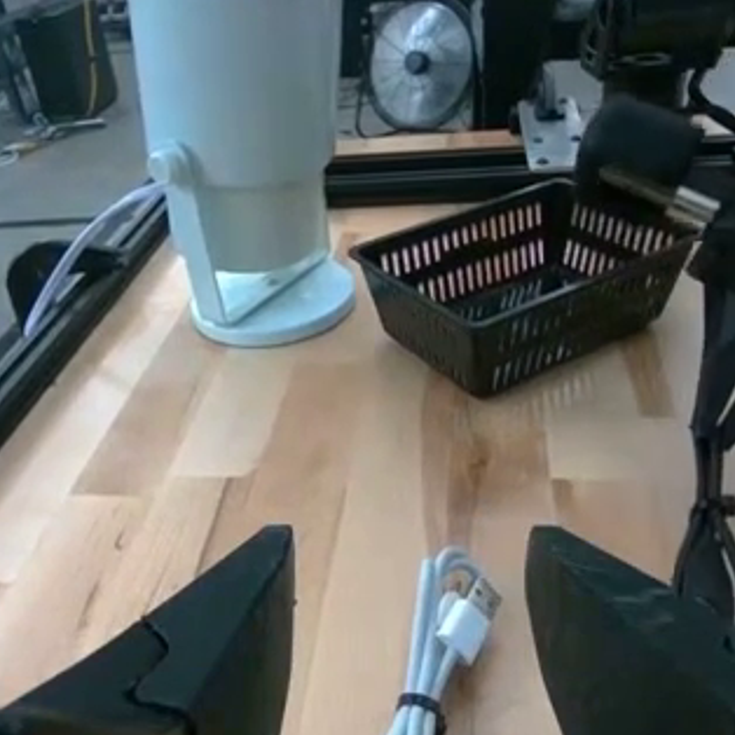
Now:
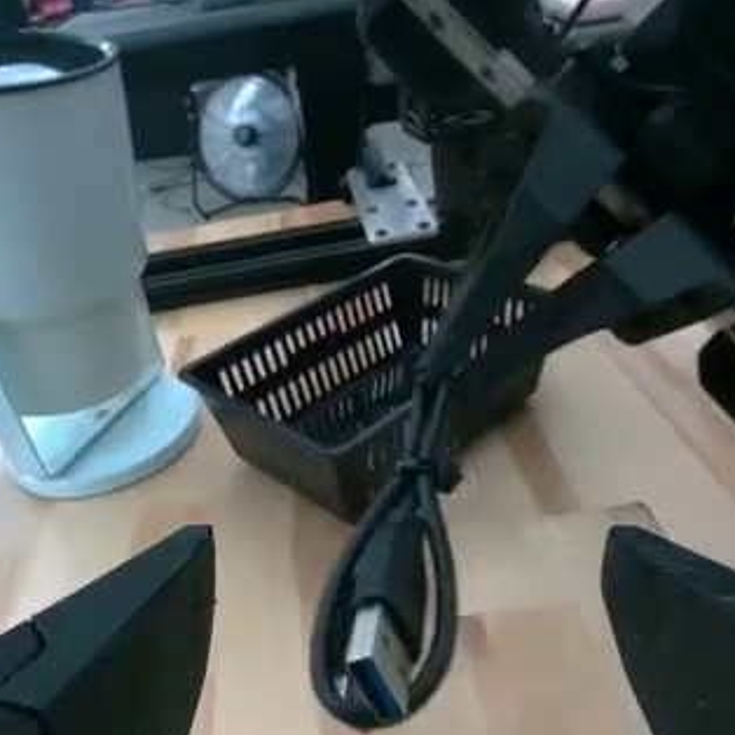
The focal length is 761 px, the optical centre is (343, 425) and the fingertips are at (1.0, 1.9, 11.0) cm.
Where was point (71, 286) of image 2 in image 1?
[272, 163]
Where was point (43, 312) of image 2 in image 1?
[247, 181]
